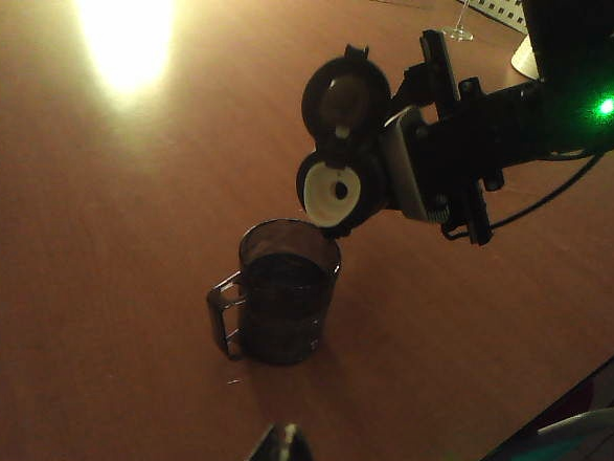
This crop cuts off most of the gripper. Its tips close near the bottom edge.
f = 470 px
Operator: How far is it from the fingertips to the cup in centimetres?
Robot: About 25.5 centimetres
